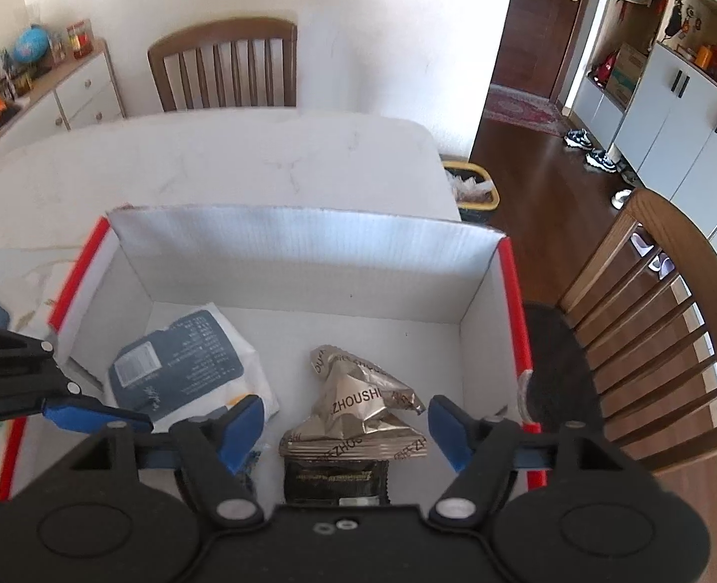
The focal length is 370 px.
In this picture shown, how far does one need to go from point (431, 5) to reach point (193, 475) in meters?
1.174

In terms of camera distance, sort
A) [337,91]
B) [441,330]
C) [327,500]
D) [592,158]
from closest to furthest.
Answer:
[327,500] → [441,330] → [337,91] → [592,158]

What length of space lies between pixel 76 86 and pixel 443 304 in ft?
4.027

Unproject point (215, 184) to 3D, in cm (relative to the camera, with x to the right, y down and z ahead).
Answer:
(-16.4, -12.6, 39.9)

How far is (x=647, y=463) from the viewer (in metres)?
0.417

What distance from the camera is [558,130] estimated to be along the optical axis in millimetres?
2106

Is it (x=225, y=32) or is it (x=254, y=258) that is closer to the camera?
(x=254, y=258)

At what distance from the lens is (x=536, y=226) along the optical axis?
1.533 meters

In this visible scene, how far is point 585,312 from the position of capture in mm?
677

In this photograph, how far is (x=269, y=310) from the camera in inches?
11.84

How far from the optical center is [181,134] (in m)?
0.468

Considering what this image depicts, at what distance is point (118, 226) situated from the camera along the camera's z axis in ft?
0.733

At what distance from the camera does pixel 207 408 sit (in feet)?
0.742

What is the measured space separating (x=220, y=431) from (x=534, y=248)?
5.174ft

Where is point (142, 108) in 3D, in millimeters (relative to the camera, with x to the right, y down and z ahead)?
(-768, -677, 1068)

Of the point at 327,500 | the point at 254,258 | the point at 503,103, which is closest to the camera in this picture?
the point at 327,500

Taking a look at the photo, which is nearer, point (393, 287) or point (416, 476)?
point (416, 476)

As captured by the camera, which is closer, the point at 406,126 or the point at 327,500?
the point at 327,500

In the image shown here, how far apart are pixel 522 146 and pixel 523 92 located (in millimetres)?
893

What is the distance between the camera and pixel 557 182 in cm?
176.6

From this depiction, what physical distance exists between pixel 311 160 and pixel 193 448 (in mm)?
406

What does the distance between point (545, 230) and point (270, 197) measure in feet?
4.861

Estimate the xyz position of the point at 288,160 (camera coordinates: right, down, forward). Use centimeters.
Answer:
(-8.4, -15.9, 42.9)
